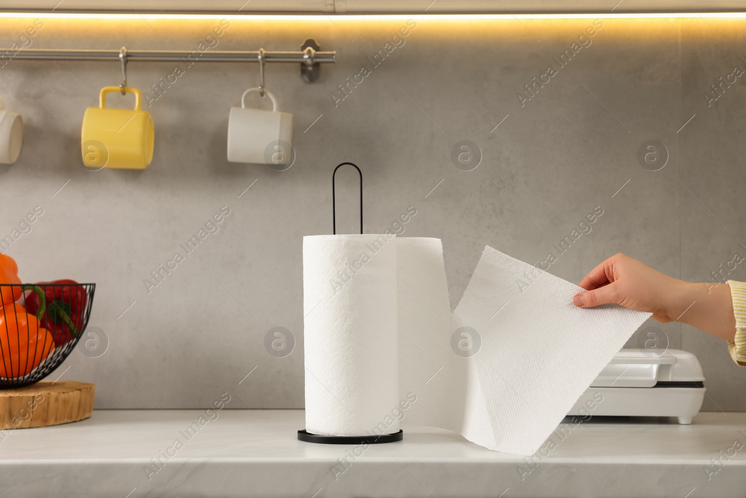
Any idea how wide the black paper towel holder located at x=347, y=438 is?
Answer:
11 cm
The black paper towel holder located at x=347, y=438 — real length?
Answer:
30 cm
Teleop here, how wide is the yellow mug located at x=117, y=134 so I can set the jaws?
Answer:
9 cm
How wide does the white mug located at x=259, y=134 measure?
Answer:
9 cm
Camera distance of the white mug located at x=259, y=134?
Answer:
114 cm
Estimate the distance that separates the appliance lid located at x=651, y=370 and the yellow mug located at x=117, y=134.
Answer:
73 cm
